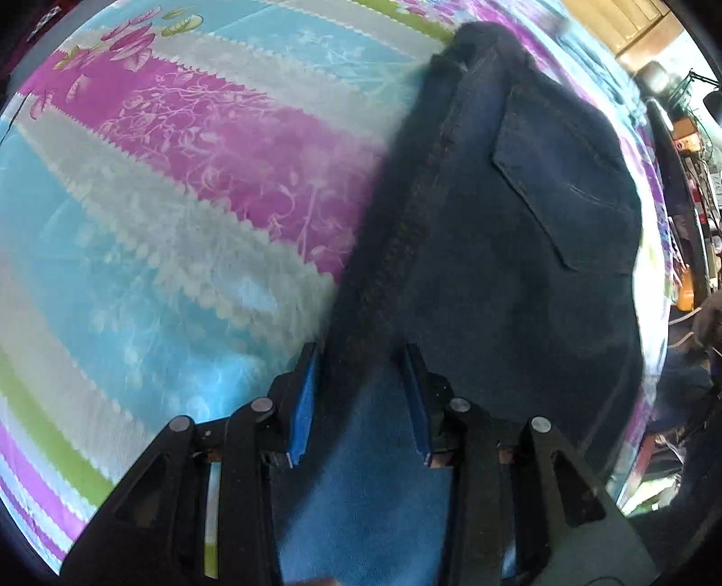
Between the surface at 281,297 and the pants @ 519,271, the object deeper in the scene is the pants @ 519,271.
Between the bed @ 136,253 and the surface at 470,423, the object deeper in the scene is the bed @ 136,253.
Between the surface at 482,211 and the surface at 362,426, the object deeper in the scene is the surface at 482,211.
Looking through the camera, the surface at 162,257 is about 4 inches away.
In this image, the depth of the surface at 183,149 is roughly 4 inches.
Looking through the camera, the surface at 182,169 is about 4 inches away.
